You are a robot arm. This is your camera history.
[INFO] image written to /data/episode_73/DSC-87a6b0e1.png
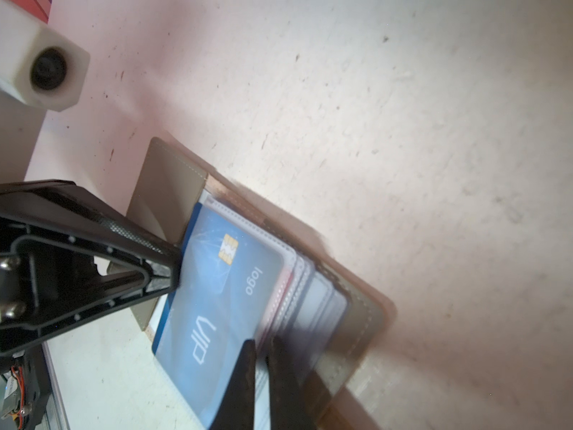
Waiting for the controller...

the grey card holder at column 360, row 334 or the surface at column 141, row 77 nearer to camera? grey card holder at column 360, row 334
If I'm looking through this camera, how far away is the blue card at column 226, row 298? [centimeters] 10.4
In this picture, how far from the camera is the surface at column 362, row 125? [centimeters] 8.8
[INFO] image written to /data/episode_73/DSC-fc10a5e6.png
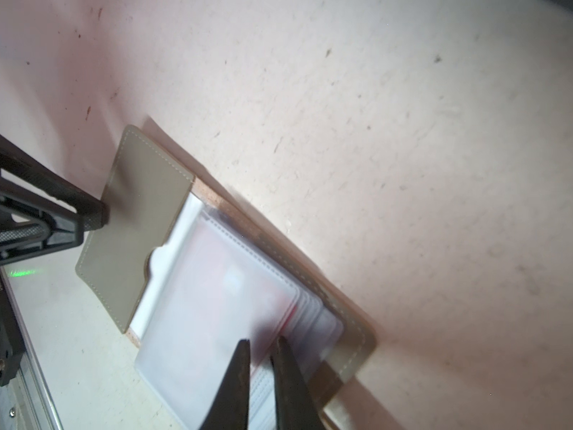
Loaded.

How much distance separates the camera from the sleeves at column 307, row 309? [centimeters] 8.9
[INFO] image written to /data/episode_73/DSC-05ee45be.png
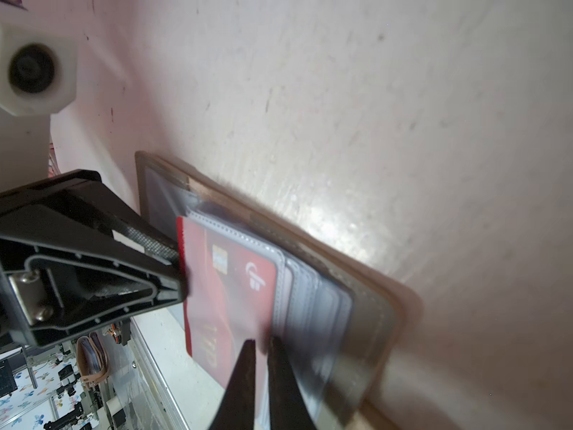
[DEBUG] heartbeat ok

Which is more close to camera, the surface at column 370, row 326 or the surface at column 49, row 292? surface at column 370, row 326
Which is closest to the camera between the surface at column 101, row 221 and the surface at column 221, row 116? surface at column 221, row 116
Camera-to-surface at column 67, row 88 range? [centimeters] 9.9
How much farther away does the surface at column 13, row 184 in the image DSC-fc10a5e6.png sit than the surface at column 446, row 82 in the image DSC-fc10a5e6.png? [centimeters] 2.4
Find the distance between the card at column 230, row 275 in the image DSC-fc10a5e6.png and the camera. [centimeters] 9.8
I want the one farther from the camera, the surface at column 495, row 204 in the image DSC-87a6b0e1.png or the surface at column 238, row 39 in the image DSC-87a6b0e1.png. surface at column 238, row 39 in the image DSC-87a6b0e1.png
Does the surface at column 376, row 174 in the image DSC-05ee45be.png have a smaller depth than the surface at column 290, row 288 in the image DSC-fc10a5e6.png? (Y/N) Y
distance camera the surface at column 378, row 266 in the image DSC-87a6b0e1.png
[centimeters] 8.6
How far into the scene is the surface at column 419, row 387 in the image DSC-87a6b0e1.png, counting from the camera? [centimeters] 7.9
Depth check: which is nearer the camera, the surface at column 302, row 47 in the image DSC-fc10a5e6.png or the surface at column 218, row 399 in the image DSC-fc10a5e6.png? surface at column 218, row 399 in the image DSC-fc10a5e6.png
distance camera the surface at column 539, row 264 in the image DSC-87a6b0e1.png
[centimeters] 6.7
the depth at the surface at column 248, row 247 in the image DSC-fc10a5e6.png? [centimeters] 9.5
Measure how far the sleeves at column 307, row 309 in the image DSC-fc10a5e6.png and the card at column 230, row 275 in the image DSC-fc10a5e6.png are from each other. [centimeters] 3.4
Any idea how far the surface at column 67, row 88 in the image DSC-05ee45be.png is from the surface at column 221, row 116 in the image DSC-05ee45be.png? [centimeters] 7.6
